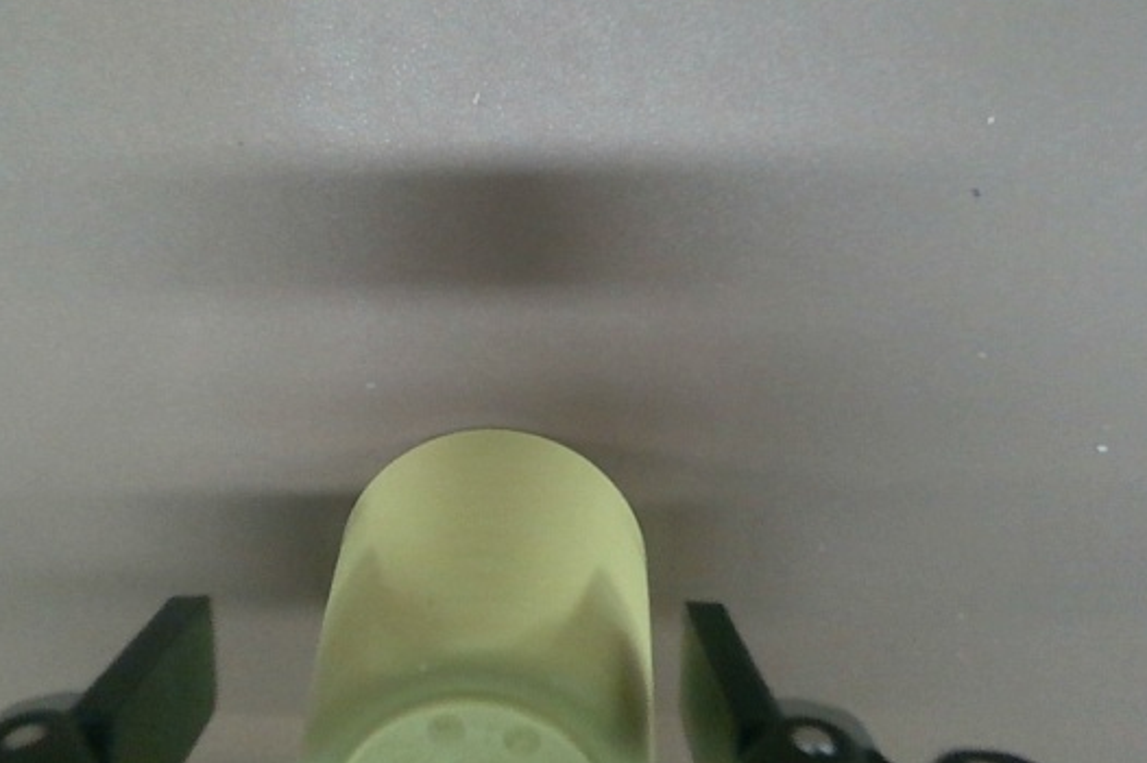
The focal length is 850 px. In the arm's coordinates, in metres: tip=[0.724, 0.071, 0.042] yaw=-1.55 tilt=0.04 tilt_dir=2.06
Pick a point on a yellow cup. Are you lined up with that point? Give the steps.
Yellow cup: at (474, 665)
Where the gripper would land: (455, 626)
Error right in the image ~ 0.006 m
Error up in the image ~ 0.013 m, ignoring height (the point only appears below the landing spot because of the viewpoint)
Image right, in the arm's axes = (cos(yaw), sin(yaw)) = (cos(-1.55), sin(-1.55)) = (0.021, -1.000)
Image up, in the arm's axes = (-sin(yaw), cos(yaw)) = (1.000, 0.021)
Move = error right * image right + error up * image up = 0.006 * (0.021, -1.000) + 0.013 * (1.000, 0.021) = (0.013, -0.006) m
New position = tip + move = (0.724, 0.071) + (0.013, -0.006) = (0.737, 0.065) m
Distance to move = sqrt(0.013**2 + (-0.006)**2) = 0.014 m
Lined up (within 0.02 m)? 0.014 < 0.02, so yes
